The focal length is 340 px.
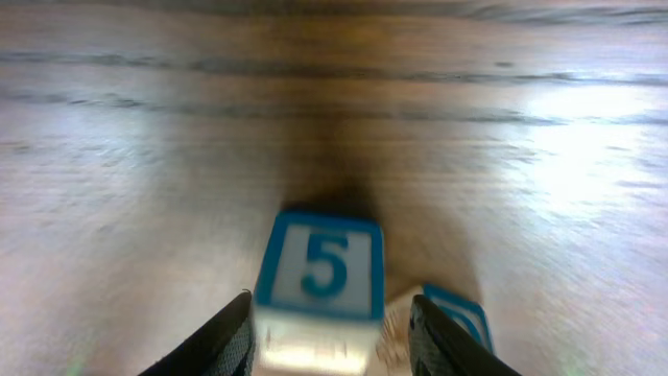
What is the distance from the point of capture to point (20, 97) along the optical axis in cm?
7.9

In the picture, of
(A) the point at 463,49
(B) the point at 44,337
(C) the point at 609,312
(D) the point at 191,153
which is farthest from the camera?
(B) the point at 44,337

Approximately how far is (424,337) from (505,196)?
4.1cm

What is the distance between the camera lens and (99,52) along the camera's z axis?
2.74 inches

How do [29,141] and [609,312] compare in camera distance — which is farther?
[609,312]

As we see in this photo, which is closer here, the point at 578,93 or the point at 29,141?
the point at 578,93

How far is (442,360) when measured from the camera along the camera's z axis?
0.224ft

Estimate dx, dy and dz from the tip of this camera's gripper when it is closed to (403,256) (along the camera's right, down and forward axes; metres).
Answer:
(0.023, -0.013, 0.011)

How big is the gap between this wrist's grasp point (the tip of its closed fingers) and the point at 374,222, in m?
0.028

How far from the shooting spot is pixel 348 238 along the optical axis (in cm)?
8.8

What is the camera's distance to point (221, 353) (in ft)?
0.223

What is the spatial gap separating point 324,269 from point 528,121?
5.6 cm

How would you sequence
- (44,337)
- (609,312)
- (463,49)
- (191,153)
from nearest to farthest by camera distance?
(463,49)
(191,153)
(609,312)
(44,337)

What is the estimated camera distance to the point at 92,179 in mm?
95

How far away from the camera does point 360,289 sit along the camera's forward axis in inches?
3.06

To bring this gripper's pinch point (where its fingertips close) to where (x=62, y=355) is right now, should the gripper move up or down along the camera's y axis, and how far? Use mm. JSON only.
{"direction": "down", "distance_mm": 66}

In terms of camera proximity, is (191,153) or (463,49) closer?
(463,49)

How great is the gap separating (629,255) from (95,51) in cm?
14.6

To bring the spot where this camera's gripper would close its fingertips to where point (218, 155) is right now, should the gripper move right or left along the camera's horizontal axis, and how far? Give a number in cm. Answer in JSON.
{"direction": "left", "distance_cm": 2.8}

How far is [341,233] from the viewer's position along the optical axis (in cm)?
8.9

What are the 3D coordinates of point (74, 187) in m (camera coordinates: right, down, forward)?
(-0.075, 0.000, 0.098)

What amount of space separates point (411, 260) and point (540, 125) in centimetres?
5.4

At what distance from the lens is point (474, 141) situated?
76 mm

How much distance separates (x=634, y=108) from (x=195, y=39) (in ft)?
0.290

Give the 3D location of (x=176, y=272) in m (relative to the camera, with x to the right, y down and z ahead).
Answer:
(-0.057, 0.031, 0.124)

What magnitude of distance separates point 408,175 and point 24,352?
0.256m

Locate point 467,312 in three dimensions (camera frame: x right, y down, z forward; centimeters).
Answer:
(4.6, 4.3, 11.4)
